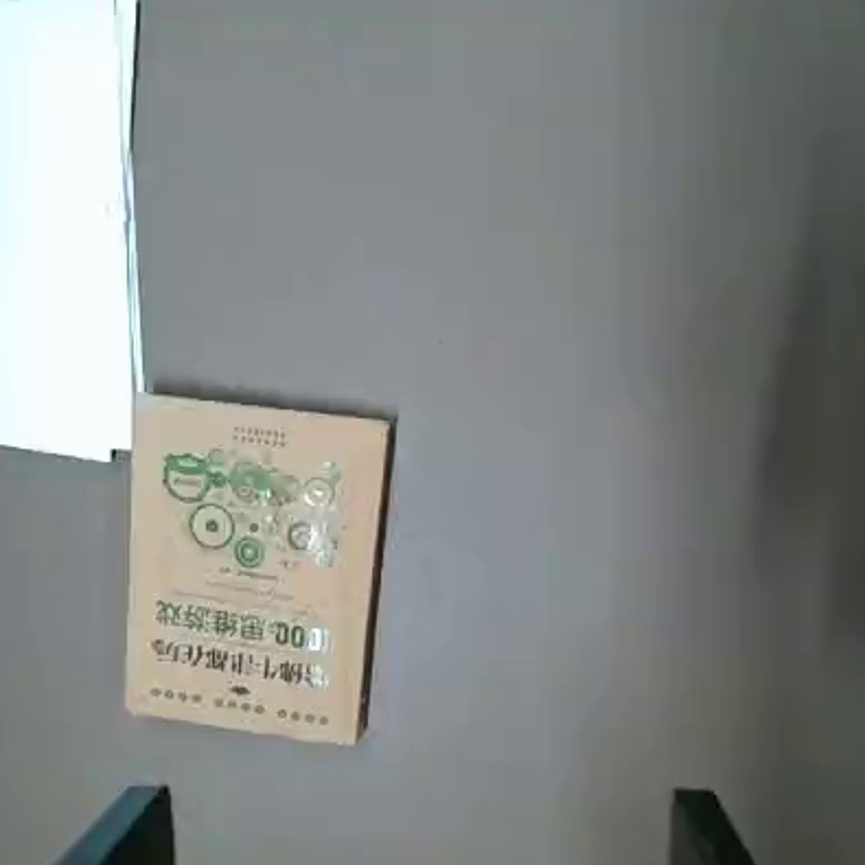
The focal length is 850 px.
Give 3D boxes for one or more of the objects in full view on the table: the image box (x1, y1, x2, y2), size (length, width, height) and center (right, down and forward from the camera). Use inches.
- tan book: [127, 396, 390, 745], [9.0, 6.8, 0.6], [-4.9, 3.8, 23.1] in

